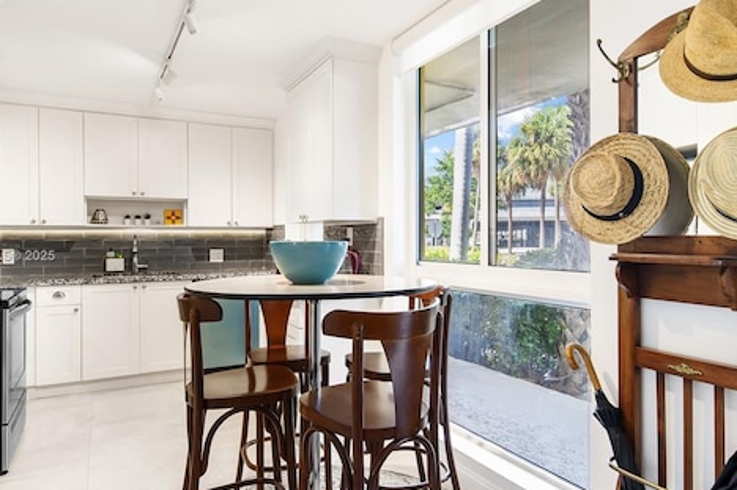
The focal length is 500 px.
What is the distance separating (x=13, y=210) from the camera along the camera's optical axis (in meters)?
4.13

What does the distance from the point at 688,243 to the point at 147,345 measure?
4199mm

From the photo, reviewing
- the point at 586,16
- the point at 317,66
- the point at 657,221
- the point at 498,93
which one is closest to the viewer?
the point at 657,221

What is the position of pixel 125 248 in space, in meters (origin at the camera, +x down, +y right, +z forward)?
(0.03, -2.38, 4.87)

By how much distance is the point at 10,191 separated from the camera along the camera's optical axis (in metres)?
4.12

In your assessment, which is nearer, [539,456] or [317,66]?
[539,456]

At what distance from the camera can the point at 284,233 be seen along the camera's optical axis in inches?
194

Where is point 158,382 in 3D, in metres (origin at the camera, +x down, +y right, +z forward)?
(1.24, -1.91, 4.49)

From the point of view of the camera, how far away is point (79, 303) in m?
4.14

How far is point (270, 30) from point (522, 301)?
84.3 inches

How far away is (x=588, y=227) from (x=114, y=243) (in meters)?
4.56

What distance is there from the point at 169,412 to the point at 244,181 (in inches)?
91.5

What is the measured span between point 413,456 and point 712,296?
2049 mm

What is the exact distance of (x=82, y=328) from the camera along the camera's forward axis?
4146mm

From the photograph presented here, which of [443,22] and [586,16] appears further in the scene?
[443,22]

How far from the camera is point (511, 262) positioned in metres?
2.54

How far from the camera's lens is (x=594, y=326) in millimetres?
1753

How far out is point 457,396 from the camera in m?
2.98

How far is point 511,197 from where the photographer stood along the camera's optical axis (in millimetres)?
2547

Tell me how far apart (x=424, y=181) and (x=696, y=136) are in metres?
1.93

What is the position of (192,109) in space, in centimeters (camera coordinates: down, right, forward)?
(-127, -166, 473)

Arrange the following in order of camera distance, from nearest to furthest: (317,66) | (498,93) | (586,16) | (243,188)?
(586,16), (498,93), (317,66), (243,188)
